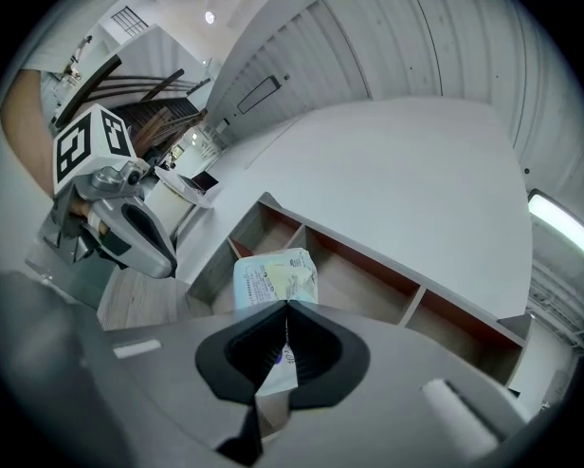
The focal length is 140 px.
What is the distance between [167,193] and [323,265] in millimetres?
1017

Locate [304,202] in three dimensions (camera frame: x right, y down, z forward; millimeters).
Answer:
(59, -145, 650)

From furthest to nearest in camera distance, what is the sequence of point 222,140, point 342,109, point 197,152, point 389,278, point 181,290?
point 197,152
point 222,140
point 342,109
point 181,290
point 389,278

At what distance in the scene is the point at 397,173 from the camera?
1.521ft

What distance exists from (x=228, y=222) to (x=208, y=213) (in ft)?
1.839

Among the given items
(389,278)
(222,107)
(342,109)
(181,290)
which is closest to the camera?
(389,278)

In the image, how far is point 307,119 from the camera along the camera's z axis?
1401 mm

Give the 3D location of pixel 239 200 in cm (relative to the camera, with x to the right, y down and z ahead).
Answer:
(-40.7, -25.7, 105.0)

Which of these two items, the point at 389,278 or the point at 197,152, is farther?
the point at 197,152

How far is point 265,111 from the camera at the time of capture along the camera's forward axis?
2089 mm

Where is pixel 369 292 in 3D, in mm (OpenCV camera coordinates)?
(204, 156, 337)

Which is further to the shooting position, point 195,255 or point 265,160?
point 265,160

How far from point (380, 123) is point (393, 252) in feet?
2.822

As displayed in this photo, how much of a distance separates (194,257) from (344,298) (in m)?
1.089

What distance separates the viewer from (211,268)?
0.589 metres

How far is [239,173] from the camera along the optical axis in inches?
57.82

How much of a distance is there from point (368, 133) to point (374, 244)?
731 millimetres

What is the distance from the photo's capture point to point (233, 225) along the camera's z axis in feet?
2.940

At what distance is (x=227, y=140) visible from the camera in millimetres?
3931

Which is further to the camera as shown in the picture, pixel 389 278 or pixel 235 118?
pixel 235 118

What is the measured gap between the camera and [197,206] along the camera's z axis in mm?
1743

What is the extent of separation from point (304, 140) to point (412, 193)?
37.63 inches

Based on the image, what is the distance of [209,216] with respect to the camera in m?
1.251
